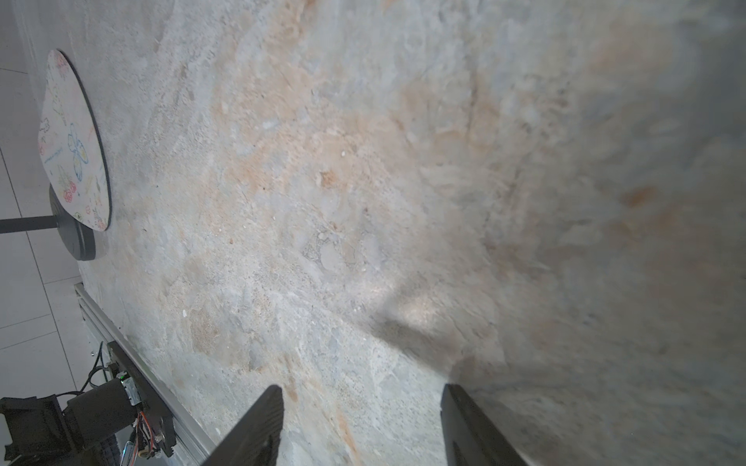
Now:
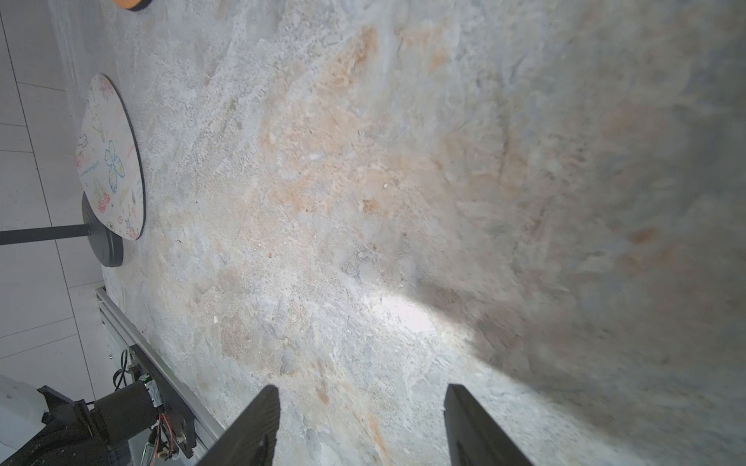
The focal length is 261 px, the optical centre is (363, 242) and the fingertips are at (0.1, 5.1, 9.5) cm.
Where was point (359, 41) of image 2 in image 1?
out of view
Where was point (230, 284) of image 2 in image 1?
[195, 274]
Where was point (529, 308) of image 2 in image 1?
[504, 291]
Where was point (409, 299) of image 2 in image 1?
[373, 285]
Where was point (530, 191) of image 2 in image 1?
[503, 149]
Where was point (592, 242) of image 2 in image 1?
[577, 208]
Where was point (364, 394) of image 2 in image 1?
[332, 391]
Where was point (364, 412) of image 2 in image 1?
[333, 410]
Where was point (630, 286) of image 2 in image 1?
[621, 260]
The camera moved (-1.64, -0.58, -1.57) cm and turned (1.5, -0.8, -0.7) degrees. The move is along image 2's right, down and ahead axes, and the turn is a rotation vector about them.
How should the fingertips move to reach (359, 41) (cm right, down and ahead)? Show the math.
Match in image 1: out of view, so can't triangulate
Estimated depth ≈ 11.4 cm
Right of the camera ≈ -0.2 cm
Down from the camera ≈ -8.2 cm
Offset = (right, down, depth) - fingertips = (-0.2, -8.2, 11.4) - (0.1, 5.1, 9.5) = (-0.3, -13.3, 1.9) cm
Between the fingers? no
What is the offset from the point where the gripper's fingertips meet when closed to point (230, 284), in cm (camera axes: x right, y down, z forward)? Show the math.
Match in image 1: (195, 274)
Lens distortion: small
Without the rotation = (195, 274) rotated by (-1.5, 0.8, 0.7) degrees = (199, 279)
Disparity in x = 199 - 230 = -31 px
Pixels from centre = 199 - 363 = -164 px
Depth = (focal length * move right - pixels from centre * move ahead) / disparity = (261 * (-1.64) - (-164) * (-1.57)) / (-31) = (-428.04 - 257.48) / (-31) = -685.52 / (-31) = 22.1 cm
Right of the camera ≈ -11.2 cm
Down from the camera ≈ 3.3 cm
Offset = (right, down, depth) - fingertips = (-11.2, 3.3, 22.1) - (0.1, 5.1, 9.5) = (-11.3, -1.8, 12.6) cm
Between the fingers? no
